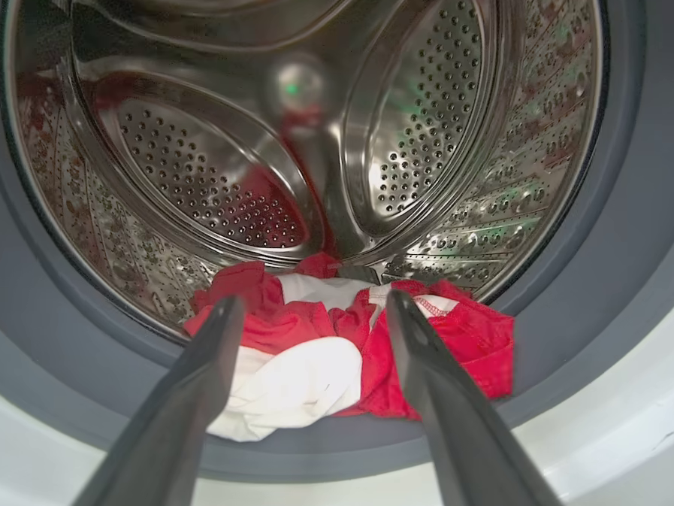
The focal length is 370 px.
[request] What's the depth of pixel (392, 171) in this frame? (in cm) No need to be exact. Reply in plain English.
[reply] In this image, the depth of pixel (392, 171) is roughly 44 cm.
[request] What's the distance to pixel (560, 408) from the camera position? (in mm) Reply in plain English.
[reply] Pixel (560, 408) sits 206 mm from the camera.
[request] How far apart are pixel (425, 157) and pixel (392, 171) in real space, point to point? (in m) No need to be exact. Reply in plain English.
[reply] From pixel (425, 157) to pixel (392, 171) it is 0.04 m.
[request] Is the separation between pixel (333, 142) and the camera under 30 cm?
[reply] Nope
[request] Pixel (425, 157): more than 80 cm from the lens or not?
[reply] Nope
